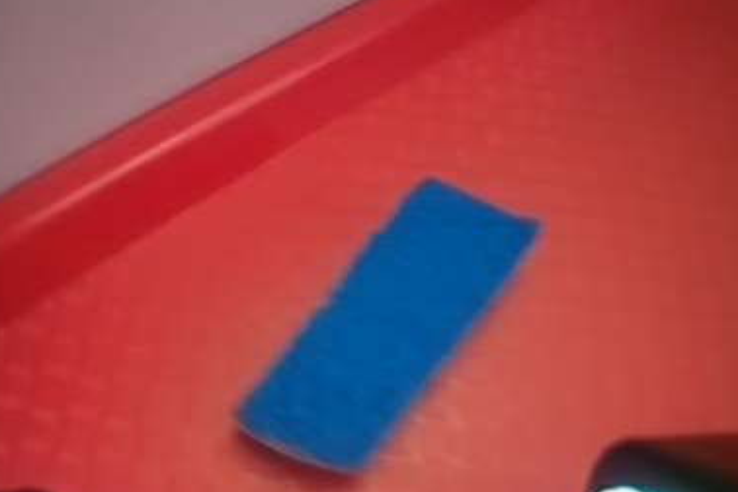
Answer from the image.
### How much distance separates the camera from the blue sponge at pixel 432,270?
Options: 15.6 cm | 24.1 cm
15.6 cm

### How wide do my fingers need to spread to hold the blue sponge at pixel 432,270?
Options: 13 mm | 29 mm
29 mm

